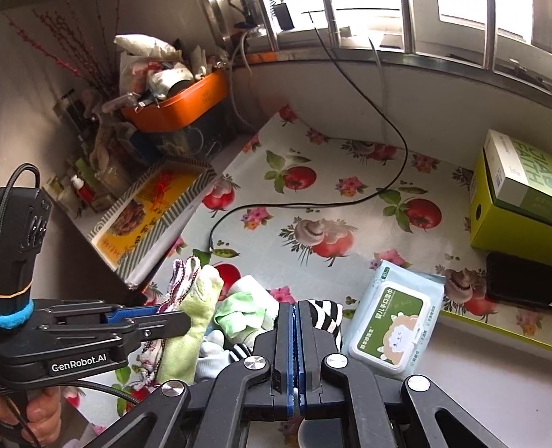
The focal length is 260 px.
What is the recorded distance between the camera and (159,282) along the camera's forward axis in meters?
0.44

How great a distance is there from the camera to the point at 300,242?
1.364 feet

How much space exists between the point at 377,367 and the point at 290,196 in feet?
1.13

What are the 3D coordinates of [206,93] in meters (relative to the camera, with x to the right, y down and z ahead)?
(-0.161, -0.298, 0.530)

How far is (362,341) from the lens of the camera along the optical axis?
236 mm

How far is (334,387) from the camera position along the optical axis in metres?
0.07

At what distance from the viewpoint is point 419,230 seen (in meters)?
0.37

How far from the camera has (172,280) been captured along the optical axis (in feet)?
0.64

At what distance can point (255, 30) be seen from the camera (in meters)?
0.47

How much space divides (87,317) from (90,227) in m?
0.67

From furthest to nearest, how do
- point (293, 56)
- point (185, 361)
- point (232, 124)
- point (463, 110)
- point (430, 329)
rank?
point (232, 124) > point (293, 56) > point (463, 110) > point (430, 329) > point (185, 361)

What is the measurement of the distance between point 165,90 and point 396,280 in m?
0.56

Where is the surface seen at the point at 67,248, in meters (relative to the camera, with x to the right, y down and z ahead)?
(-0.880, 0.084, 0.840)

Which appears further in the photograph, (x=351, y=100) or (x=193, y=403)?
(x=351, y=100)

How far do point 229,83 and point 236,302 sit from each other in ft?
1.68

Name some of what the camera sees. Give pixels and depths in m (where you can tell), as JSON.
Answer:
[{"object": "black-and-white striped cloth", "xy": [326, 320]}, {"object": "black case", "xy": [524, 282]}, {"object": "shallow open box", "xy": [503, 369]}, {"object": "yellow-green carton", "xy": [537, 216]}, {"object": "towel", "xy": [192, 314], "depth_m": 0.186}]

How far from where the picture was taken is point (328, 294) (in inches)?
13.70

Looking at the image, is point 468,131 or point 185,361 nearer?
point 185,361
